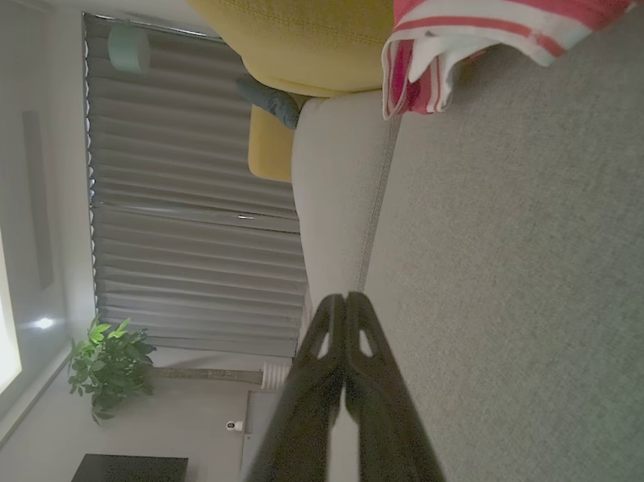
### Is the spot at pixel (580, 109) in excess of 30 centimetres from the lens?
No

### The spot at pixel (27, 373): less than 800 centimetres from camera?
Yes

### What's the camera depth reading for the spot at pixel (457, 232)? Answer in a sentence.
By my estimate, the spot at pixel (457, 232) is 23 centimetres from the camera.

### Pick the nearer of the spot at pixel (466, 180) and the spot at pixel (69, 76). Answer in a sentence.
Measured from the camera, the closer of the spot at pixel (466, 180) and the spot at pixel (69, 76) is the spot at pixel (466, 180).

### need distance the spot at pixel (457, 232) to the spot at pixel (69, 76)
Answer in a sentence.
The vector from the spot at pixel (457, 232) to the spot at pixel (69, 76) has a length of 409 centimetres.

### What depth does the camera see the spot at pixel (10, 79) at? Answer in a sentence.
Seen from the camera, the spot at pixel (10, 79) lies at a depth of 302 centimetres.

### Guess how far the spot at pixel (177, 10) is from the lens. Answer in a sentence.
The distance between the lens and the spot at pixel (177, 10) is 251 centimetres.

